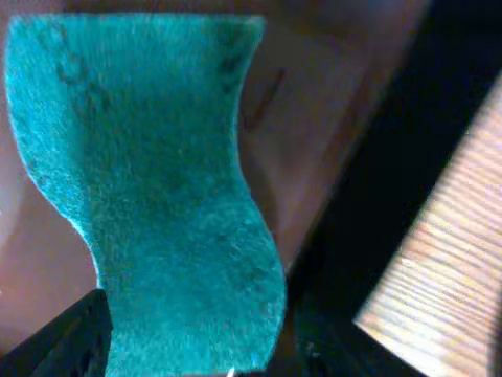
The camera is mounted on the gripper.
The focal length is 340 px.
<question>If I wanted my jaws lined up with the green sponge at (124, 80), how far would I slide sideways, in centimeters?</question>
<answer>2.0 cm left, roughly.</answer>
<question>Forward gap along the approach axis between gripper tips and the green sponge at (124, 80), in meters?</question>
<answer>About 0.023 m, forward only.</answer>
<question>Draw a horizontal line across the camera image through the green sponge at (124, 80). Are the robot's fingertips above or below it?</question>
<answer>The robot's fingertips appear below the green sponge at (124, 80) in the camera image.</answer>
